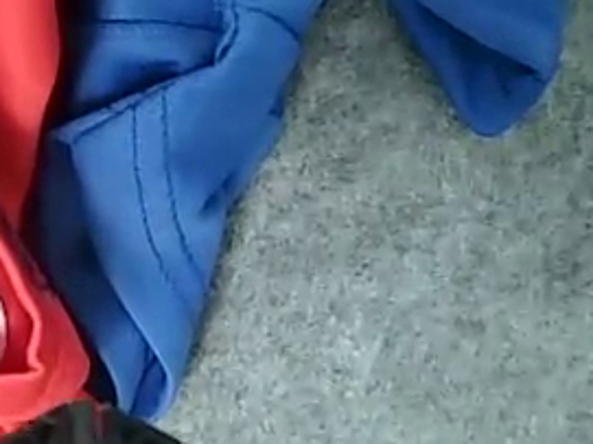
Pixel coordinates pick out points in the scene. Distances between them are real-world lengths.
Pixel (265, 335) and pixel (27, 158) sit about 7.6cm from each other.
The distance from the camera to pixel (311, 182) minus the distance to pixel (27, 158) comes out to 4.8cm.
The distance of pixel (311, 182) from pixel (567, 324) is about 6.5cm.
